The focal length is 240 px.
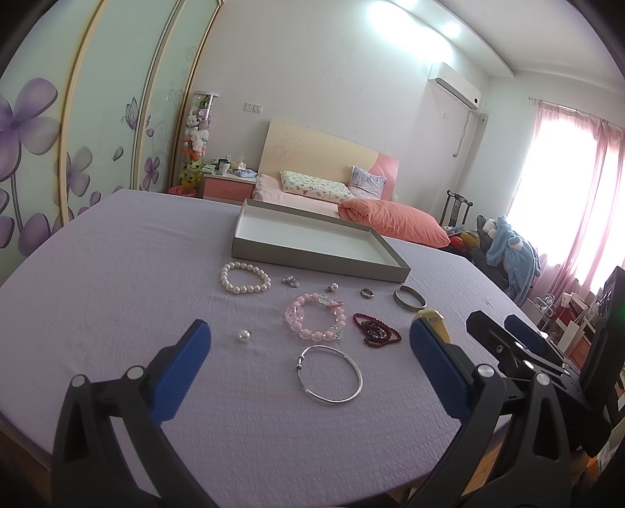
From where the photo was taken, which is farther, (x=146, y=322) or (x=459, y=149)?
(x=459, y=149)

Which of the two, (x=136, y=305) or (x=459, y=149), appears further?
(x=459, y=149)

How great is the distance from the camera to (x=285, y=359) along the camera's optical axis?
0.224m

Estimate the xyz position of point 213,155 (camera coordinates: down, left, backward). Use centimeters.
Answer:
(-96.5, 94.9, -204.4)

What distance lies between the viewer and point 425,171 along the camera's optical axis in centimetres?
264.3

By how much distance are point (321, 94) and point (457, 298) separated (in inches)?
89.69

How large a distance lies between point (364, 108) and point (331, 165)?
2.432 ft

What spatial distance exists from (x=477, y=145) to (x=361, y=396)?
11.700 feet

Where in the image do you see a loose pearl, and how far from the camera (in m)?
[243, 335], 0.226 m

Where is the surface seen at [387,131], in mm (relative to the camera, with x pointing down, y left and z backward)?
(-1365, -833, -2301)

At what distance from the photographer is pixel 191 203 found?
490 millimetres

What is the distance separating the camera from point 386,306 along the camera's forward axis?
14.21 inches

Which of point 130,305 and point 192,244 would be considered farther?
point 192,244

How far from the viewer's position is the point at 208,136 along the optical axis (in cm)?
185.6

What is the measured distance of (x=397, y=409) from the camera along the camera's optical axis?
196 mm

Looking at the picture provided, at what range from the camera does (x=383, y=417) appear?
0.609 ft

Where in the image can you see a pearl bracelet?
(245, 278)

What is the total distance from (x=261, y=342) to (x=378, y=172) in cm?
254.3

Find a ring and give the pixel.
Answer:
[366,292]

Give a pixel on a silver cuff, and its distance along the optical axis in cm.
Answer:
(409,298), 40.2 cm

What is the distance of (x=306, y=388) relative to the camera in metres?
0.198

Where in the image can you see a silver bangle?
(328, 377)

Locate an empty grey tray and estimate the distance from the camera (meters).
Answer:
(313, 261), 0.380 meters
